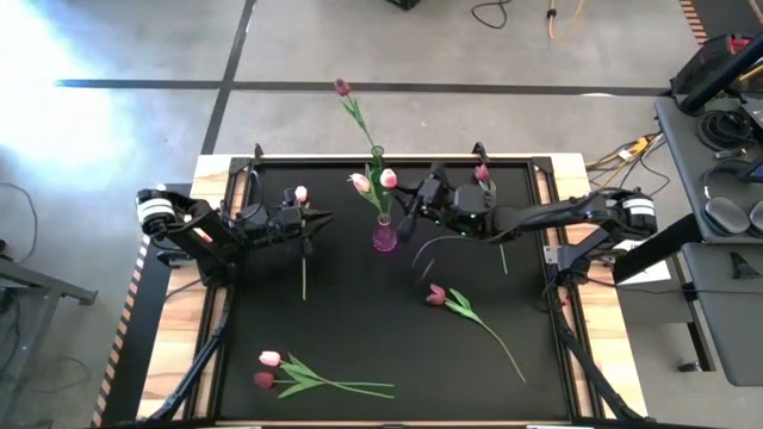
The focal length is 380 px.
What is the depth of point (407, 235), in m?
0.76
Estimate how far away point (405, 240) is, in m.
0.79
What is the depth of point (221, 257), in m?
0.90
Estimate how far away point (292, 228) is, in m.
0.90
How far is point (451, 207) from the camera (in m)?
0.78
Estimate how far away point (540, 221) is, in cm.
72.0
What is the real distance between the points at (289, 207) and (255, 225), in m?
0.09
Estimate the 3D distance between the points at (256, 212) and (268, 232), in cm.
7.8
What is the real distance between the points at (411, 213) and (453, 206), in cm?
8.7
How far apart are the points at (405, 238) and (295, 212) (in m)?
0.29
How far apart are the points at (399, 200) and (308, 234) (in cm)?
26.4
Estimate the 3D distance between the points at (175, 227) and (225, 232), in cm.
14.1
